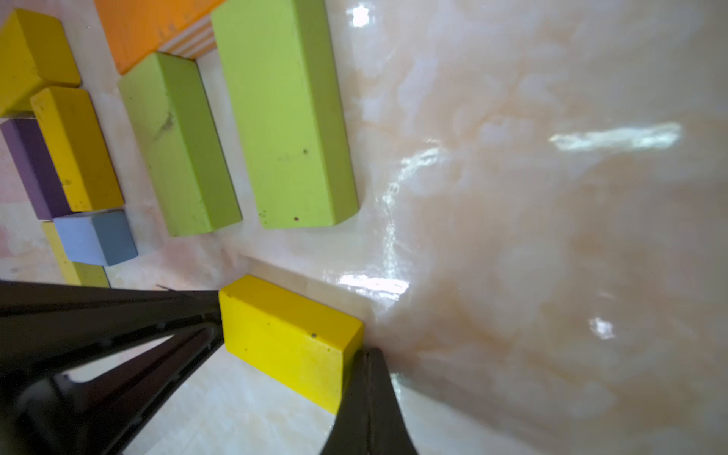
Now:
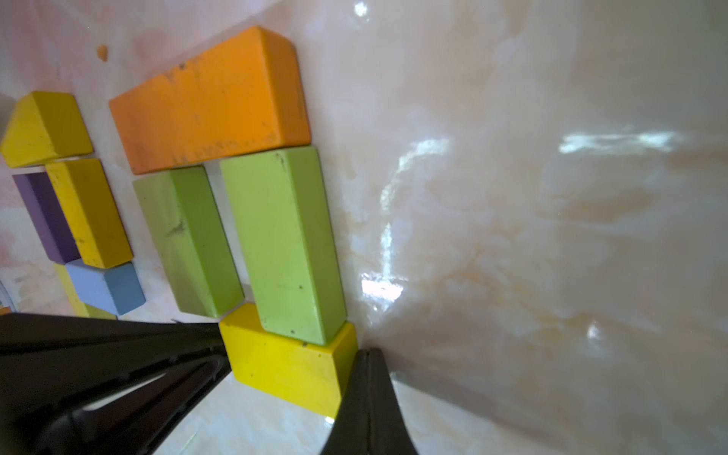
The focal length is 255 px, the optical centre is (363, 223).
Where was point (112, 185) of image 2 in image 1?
[101, 119]
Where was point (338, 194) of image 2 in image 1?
[347, 49]
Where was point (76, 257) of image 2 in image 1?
[65, 210]
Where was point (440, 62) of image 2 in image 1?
out of view
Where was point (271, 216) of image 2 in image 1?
[269, 61]
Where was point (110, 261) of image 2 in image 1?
[98, 202]
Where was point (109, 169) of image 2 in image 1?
[98, 100]
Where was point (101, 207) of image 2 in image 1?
[89, 142]
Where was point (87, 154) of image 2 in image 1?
[75, 87]
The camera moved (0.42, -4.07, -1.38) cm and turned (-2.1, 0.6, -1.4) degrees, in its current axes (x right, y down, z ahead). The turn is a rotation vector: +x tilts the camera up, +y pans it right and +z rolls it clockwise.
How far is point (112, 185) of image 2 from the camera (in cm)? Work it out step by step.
In image 1: (101, 119)
Lens distortion: small
Without the rotation = (101, 119) rotated by (2.1, -0.6, 1.4) degrees = (94, 100)
Disparity in y = 100 - 185 = -85 px
Pixels from centre = 100 - 223 = -123 px
Depth = (focal length · move down - pixels from centre · move ahead) / disparity = (255 · (-4.07) - (-123) · (-1.38)) / (-85) = (-1037.85 - 169.74) / (-85) = -1207.59 / (-85) = 14.2 cm
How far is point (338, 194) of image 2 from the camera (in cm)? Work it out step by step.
In image 1: (347, 49)
Lens distortion: small, but non-square pixels can throw off triangulation
Depth by eye ≈ 8.6 cm
